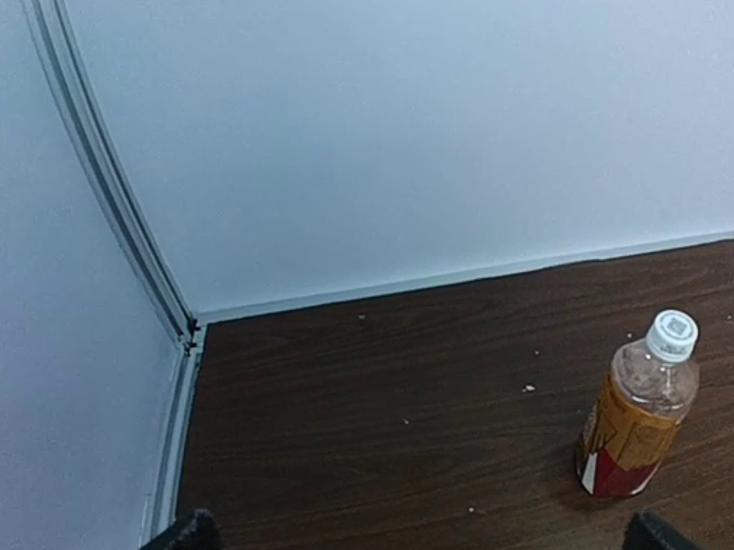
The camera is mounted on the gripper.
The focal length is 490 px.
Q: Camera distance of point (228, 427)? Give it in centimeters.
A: 48.1 cm
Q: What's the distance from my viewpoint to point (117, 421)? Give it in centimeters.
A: 43.6 cm
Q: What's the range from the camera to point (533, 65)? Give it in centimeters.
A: 46.2 cm
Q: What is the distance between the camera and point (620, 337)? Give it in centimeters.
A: 48.2 cm
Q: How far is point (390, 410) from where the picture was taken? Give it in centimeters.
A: 46.6 cm
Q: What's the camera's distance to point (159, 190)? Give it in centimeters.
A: 52.9 cm
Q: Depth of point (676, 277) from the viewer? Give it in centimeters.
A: 53.8 cm
